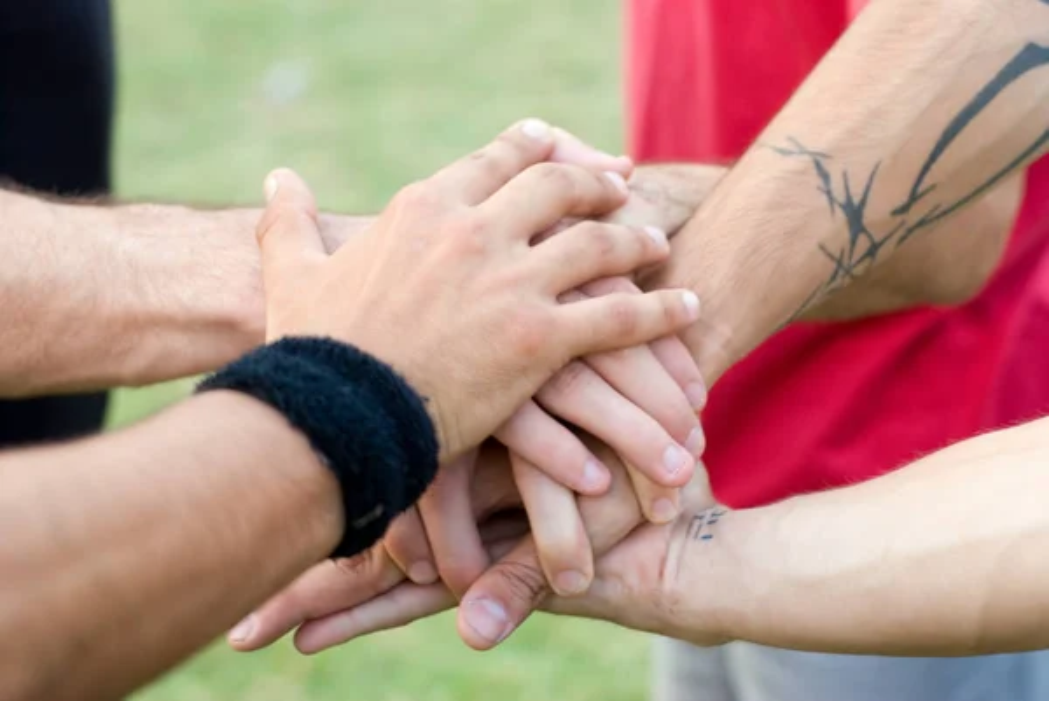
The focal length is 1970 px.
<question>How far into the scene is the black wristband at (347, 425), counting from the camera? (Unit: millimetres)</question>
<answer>660 mm</answer>
